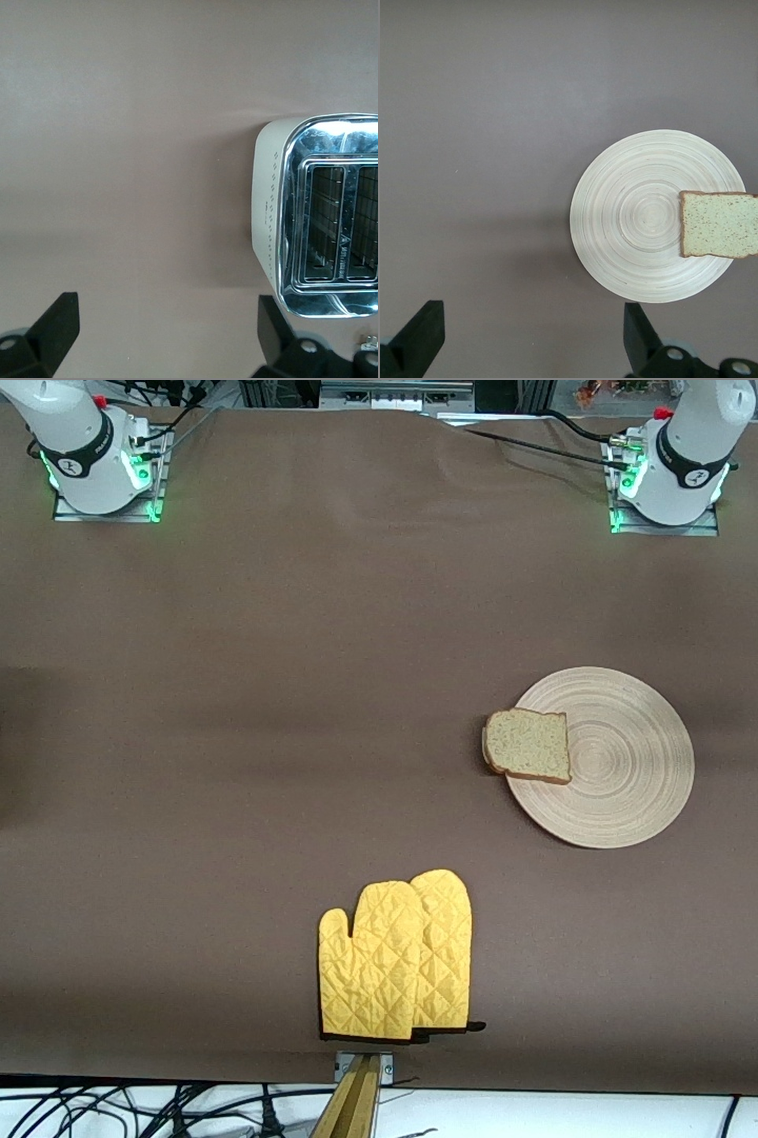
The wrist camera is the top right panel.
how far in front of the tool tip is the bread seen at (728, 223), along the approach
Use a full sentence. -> Depth-wise, along the approach, the bread seen at (728, 223) lies in front of the fingers by 0.332 metres.
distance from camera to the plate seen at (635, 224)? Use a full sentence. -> The plate seen at (635, 224) has a depth from the camera of 0.545 metres.
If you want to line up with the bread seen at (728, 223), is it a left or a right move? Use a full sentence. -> To reach the bread seen at (728, 223), the hand has to go right.
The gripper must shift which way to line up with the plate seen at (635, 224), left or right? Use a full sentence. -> Aligning the TCP with the plate seen at (635, 224) requires a shift to the right.
